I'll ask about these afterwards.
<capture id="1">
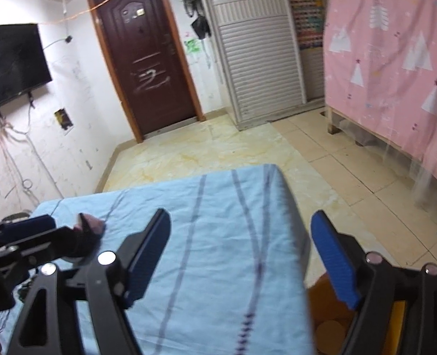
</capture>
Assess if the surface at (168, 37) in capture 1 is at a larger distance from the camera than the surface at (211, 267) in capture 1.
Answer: yes
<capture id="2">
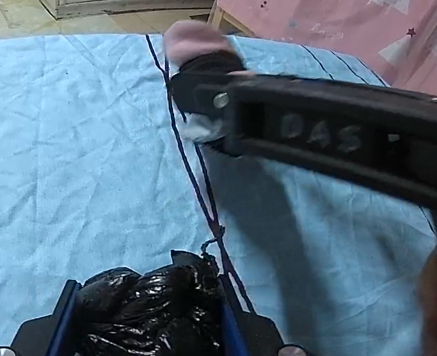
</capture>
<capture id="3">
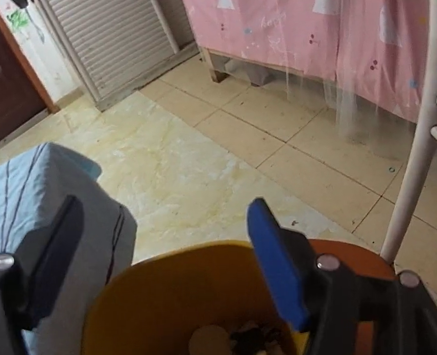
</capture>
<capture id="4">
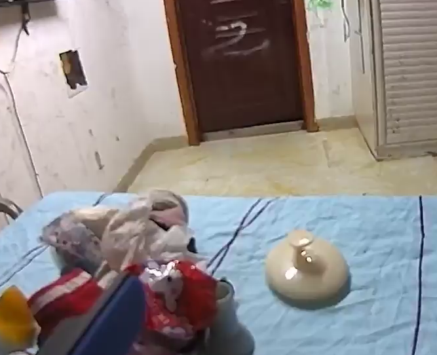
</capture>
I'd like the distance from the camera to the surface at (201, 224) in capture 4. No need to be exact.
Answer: roughly 40 cm
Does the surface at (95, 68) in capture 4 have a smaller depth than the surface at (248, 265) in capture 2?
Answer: no
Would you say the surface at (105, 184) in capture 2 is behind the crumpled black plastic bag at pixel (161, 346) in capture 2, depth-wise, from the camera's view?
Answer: yes
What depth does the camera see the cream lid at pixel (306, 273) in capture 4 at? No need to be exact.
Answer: roughly 28 cm
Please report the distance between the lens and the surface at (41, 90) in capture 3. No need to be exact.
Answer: roughly 219 cm
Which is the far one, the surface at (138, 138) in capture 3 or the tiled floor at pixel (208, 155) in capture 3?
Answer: the surface at (138, 138) in capture 3
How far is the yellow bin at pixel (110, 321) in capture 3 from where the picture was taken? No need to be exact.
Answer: roughly 28 cm
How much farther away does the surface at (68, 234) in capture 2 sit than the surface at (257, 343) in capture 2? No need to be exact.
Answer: roughly 5 cm
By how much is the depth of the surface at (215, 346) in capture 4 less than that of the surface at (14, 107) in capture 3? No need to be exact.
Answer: 193 cm
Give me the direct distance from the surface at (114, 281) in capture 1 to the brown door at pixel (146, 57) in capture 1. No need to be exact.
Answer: roughly 268 cm
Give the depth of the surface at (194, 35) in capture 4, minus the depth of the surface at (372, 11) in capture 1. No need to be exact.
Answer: 182 cm
